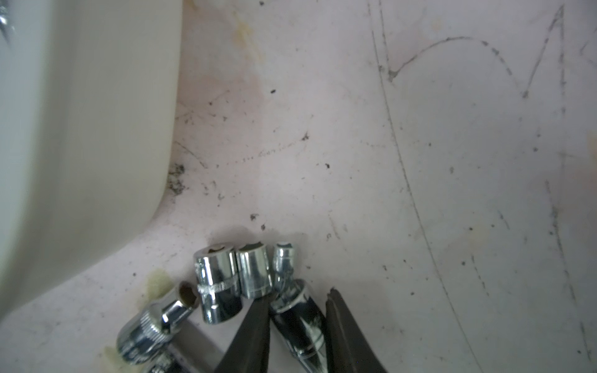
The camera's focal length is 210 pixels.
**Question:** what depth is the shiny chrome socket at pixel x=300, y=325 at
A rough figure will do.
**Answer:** I'd say 8 centimetres.

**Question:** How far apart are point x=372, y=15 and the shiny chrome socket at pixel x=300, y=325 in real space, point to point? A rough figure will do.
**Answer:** Just about 14 centimetres.

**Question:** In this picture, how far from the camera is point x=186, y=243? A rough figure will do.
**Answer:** Looks like 10 centimetres.

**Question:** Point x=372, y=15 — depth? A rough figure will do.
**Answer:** That's 10 centimetres.

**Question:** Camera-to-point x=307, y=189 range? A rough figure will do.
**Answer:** Around 10 centimetres.

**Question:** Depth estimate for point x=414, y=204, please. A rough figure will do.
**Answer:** Point x=414, y=204 sits about 10 centimetres away.

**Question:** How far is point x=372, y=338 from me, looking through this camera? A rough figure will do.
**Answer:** It's roughly 10 centimetres from the lens.

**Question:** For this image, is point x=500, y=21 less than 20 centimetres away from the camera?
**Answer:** yes

